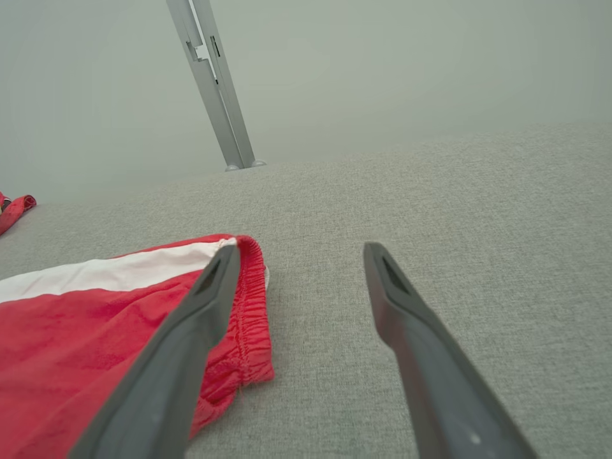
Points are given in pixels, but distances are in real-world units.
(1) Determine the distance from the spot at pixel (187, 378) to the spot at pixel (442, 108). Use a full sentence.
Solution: The distance separating the spot at pixel (187, 378) and the spot at pixel (442, 108) is roughly 70.7 cm.
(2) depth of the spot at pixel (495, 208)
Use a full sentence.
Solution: The distance from the camera to the spot at pixel (495, 208) is 26.3 cm.
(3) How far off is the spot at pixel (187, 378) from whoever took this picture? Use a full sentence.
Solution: Relative to the camera, the spot at pixel (187, 378) sits at a depth of 6.7 cm.
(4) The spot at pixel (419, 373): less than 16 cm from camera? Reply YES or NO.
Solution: YES
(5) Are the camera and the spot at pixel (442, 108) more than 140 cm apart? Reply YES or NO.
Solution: NO
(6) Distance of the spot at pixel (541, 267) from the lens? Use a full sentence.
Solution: From where the picture was taken, the spot at pixel (541, 267) is about 21.1 cm away.
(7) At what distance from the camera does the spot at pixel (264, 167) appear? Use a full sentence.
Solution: The photo places the spot at pixel (264, 167) at a depth of 41.9 cm.
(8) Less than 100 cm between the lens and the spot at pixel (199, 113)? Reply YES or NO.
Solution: YES
